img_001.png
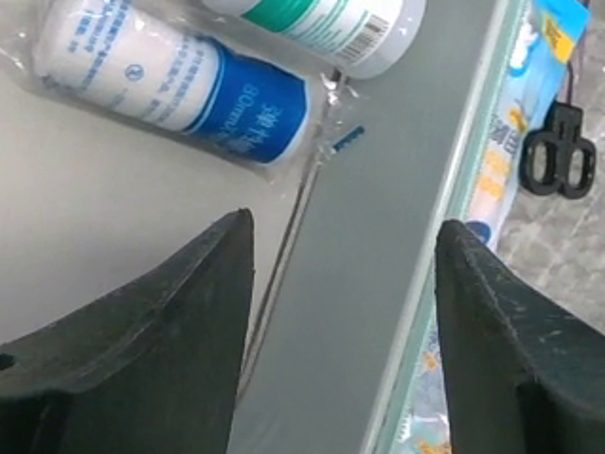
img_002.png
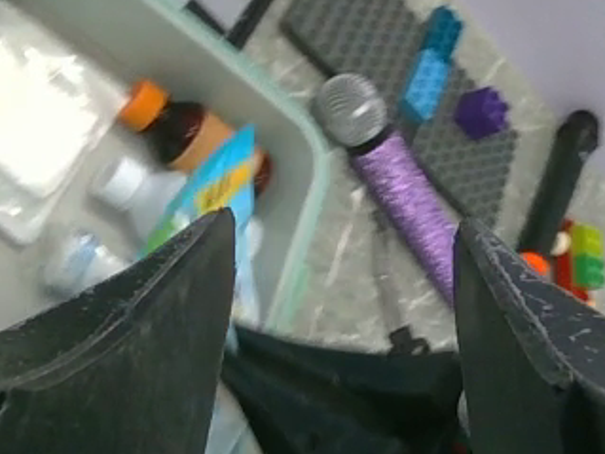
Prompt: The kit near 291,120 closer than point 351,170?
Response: yes

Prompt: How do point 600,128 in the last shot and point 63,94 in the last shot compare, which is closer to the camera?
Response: I'd say point 63,94 in the last shot.

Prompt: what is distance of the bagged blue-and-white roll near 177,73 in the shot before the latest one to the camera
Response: It's roughly 0.216 metres from the lens.

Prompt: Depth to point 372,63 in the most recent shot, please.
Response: It's roughly 0.622 metres from the lens.

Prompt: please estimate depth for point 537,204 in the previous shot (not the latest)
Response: Around 0.369 metres.

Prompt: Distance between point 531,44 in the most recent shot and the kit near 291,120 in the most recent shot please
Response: Straight line: 0.429 metres.

